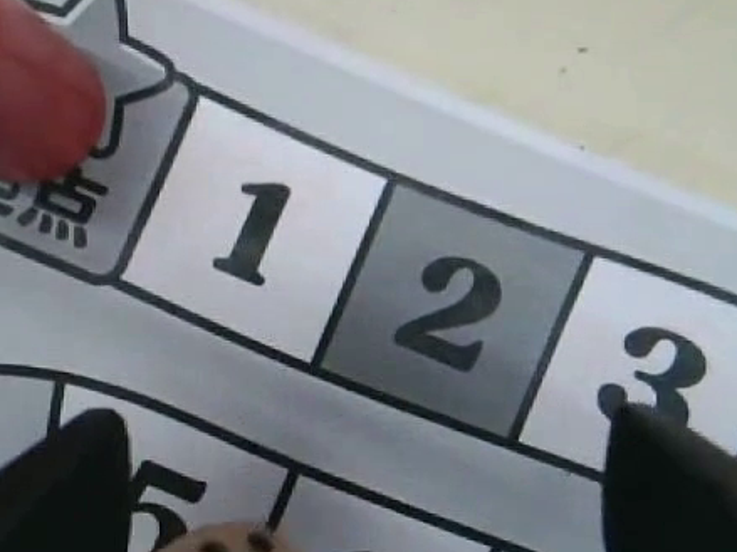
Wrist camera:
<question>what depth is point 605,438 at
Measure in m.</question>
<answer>It's 0.182 m away.</answer>
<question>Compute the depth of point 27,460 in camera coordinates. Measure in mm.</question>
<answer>About 96 mm.</answer>
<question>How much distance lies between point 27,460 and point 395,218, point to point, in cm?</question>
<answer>My estimate is 10.3 cm.</answer>
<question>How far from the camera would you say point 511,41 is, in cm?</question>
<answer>Around 18.4 cm.</answer>
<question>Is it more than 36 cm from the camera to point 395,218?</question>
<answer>no</answer>
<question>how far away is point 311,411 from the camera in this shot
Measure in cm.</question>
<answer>The camera is 18.0 cm from point 311,411.</answer>
